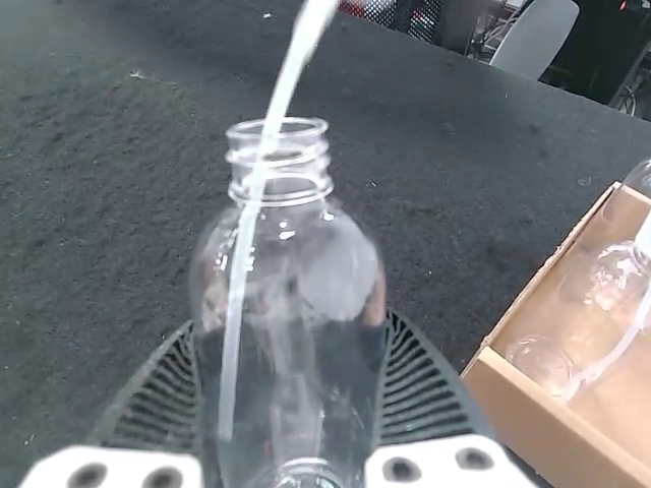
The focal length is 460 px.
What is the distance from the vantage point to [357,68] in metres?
0.42

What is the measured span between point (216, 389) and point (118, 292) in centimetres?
16.1

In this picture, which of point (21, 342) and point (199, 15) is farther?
point (199, 15)

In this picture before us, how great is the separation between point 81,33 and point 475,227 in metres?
0.38

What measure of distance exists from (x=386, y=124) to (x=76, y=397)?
0.933ft

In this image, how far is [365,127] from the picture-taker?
0.37 meters

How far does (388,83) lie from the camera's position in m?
0.41

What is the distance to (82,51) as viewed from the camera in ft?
1.30

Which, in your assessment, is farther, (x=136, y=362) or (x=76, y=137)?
(x=76, y=137)

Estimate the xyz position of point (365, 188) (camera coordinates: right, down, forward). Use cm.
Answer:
(3.3, -3.5, 33.0)

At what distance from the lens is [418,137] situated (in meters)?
0.37

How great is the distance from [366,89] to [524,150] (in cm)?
13.9

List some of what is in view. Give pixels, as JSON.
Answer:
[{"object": "upright bottle", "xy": [295, 276]}]

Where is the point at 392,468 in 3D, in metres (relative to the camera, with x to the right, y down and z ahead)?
(0.015, 0.047, 0.095)

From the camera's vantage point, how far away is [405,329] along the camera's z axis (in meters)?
0.13

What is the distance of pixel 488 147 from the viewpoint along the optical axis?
363mm

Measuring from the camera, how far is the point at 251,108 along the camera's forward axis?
1.190ft
